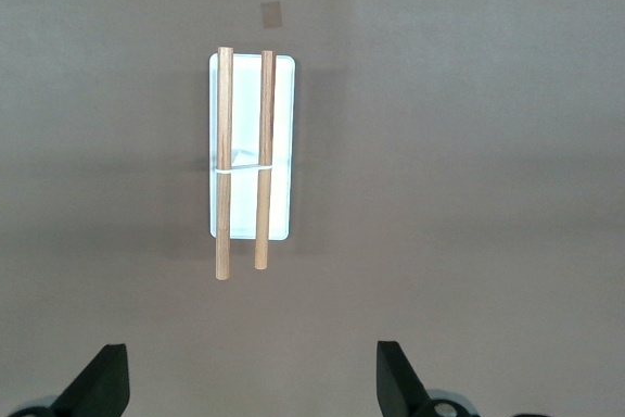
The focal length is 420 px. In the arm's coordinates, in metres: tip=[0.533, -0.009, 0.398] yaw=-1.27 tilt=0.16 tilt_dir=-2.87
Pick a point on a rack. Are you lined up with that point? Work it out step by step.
Rack: at (246, 155)
Where the gripper would land: (272, 179)
Error right in the image: about -0.033 m
Error up in the image: about 0.015 m
Image right, in the arm's axes = (cos(yaw), sin(yaw)) = (cos(-1.27), sin(-1.27)) = (0.296, -0.955)
Image up, in the arm's axes = (-sin(yaw), cos(yaw)) = (0.955, 0.296)
Move = error right * image right + error up * image up = -0.033 * (0.296, -0.955) + 0.015 * (0.955, 0.296) = (0.005, 0.036) m
Target = tip + move = (0.533, -0.009) + (0.005, 0.036) = (0.538, 0.027) m
Length of the move = sqrt(0.005^2 + 0.036^2) = 0.036 m
Lined up (within 0.02 m)? 0.036 >= 0.02, so no
